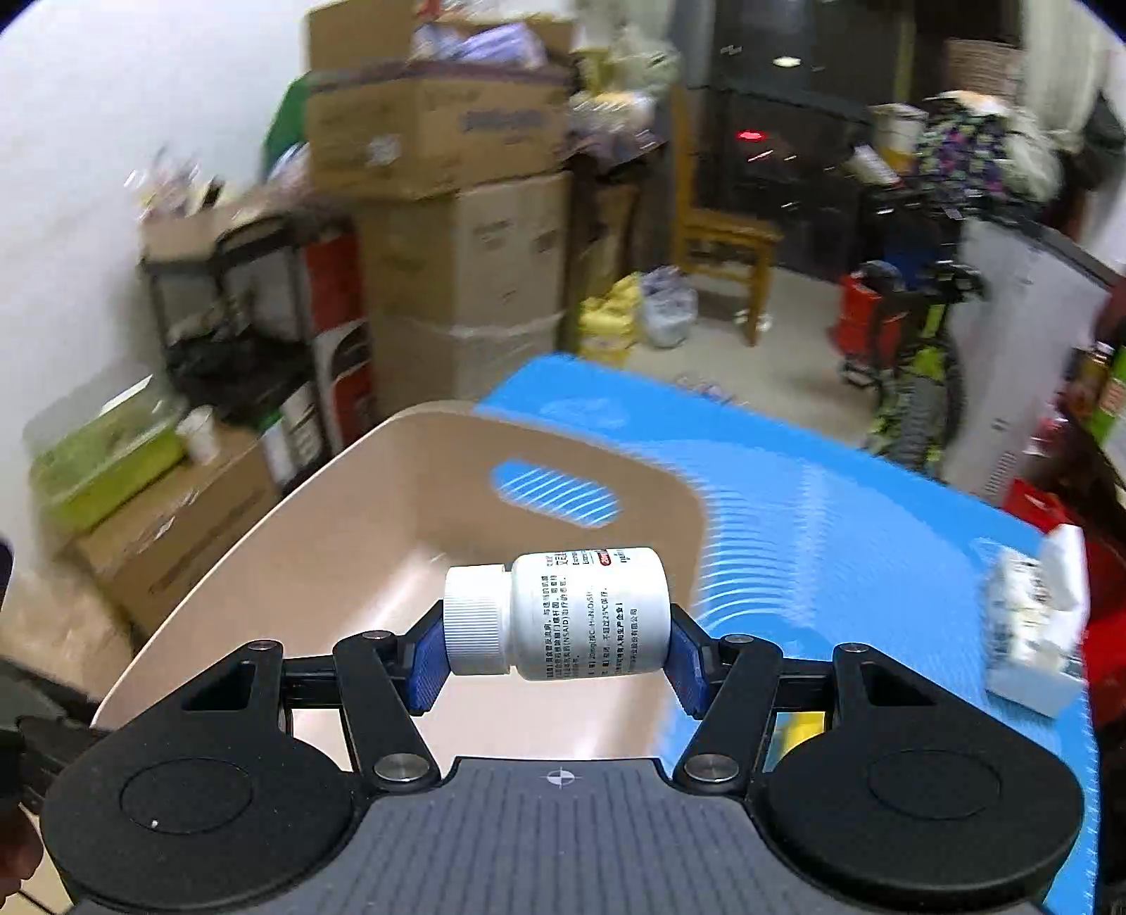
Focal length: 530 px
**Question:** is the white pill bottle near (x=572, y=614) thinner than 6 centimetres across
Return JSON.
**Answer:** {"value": true}

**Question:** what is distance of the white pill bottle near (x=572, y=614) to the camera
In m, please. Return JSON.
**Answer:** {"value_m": 0.117}

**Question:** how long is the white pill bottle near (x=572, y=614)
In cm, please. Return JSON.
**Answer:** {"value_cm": 5.3}

